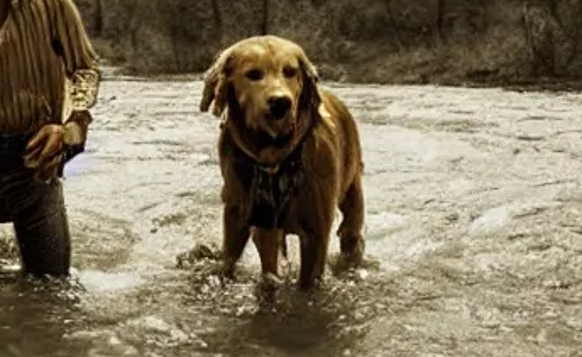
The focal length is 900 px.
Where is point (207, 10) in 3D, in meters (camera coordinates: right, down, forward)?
(-4.60, -9.20, 48.79)

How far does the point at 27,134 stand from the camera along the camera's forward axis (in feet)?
16.4

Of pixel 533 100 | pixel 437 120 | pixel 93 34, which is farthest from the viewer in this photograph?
pixel 93 34

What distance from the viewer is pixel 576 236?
22.0 ft

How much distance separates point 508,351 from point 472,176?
5847 millimetres

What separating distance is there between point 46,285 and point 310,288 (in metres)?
1.53

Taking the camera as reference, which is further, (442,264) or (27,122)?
(442,264)

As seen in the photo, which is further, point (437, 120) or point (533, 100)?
point (533, 100)

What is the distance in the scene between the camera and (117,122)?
1698 centimetres

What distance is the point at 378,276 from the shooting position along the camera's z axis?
5.85 m

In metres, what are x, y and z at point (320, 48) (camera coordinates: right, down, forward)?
(1.60, -7.11, 48.72)

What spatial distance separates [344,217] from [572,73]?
29654 mm

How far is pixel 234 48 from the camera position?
5.07 metres

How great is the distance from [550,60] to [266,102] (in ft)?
105

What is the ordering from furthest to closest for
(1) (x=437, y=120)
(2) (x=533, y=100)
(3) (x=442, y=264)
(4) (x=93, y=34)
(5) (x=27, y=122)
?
(4) (x=93, y=34) → (2) (x=533, y=100) → (1) (x=437, y=120) → (3) (x=442, y=264) → (5) (x=27, y=122)

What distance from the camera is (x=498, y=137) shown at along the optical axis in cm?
1398

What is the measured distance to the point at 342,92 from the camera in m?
29.2

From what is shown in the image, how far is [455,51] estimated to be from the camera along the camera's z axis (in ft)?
135

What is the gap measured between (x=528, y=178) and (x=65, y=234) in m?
5.81

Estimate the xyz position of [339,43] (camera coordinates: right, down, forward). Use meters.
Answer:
(2.63, -7.44, 49.09)

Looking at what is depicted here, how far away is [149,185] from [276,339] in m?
5.27

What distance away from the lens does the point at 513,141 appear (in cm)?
1345

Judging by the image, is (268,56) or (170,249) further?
(170,249)
